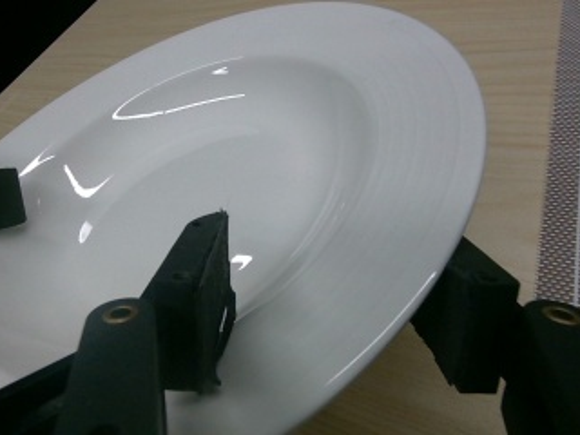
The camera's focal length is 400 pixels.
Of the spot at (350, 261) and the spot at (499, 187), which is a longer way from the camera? the spot at (499, 187)
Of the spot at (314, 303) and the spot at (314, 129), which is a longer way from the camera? the spot at (314, 129)
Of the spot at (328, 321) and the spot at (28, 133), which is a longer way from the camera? the spot at (28, 133)
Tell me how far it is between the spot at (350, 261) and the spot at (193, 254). 3.4 cm
